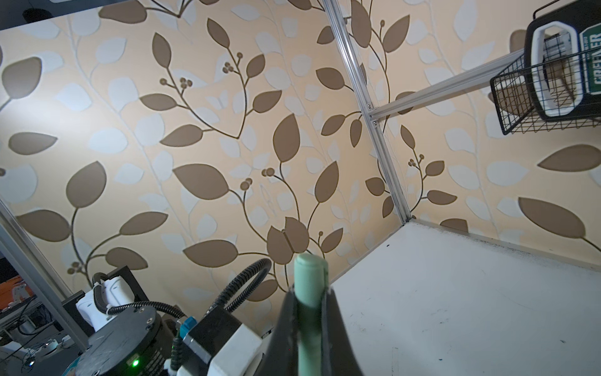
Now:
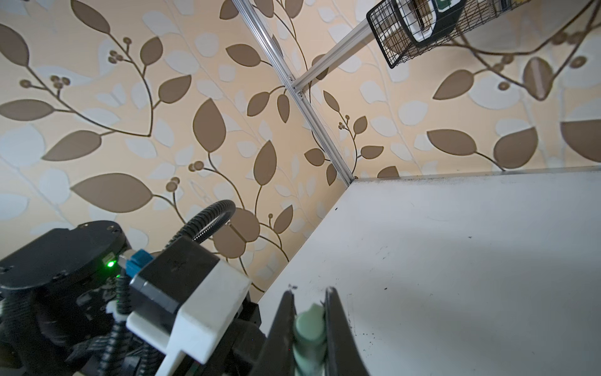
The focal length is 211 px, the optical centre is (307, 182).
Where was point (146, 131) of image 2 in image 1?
[236, 134]
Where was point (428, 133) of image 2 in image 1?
[520, 199]
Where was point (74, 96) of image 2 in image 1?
[192, 95]
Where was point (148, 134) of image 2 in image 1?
[237, 137]
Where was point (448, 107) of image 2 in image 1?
[556, 179]
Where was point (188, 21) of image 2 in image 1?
[290, 43]
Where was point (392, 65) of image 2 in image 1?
[506, 130]
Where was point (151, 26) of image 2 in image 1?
[260, 45]
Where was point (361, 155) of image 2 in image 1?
[426, 197]
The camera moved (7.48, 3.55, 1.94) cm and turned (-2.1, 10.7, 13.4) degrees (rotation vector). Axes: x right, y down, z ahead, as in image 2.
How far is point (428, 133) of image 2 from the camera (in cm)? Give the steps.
In image 1: (520, 199)
Lens distortion: small
Without the rotation = (520, 199) rotated by (2.1, -10.7, -13.4) degrees = (451, 151)
Disparity in x = 451 - 428 = 23 px
Pixels from centre = 451 - 307 = 144 px
Depth = (focal length * move right - pixels from centre * move ahead) / disparity = (211 * 7.48 - 144 * 1.94) / 23 = (1578.28 - 279.36) / 23 = 1298.92 / 23 = 56.5 cm
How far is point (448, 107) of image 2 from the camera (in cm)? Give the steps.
In image 1: (556, 179)
Lens distortion: small
Without the rotation = (556, 179) rotated by (2.1, -10.7, -13.4) degrees = (473, 128)
Disparity in x = 473 - 448 = 25 px
Pixels from centre = 473 - 307 = 166 px
Depth = (focal length * move right - pixels from centre * move ahead) / disparity = (211 * 7.48 - 166 * 1.94) / 25 = (1578.28 - 322.04) / 25 = 1256.24 / 25 = 50.2 cm
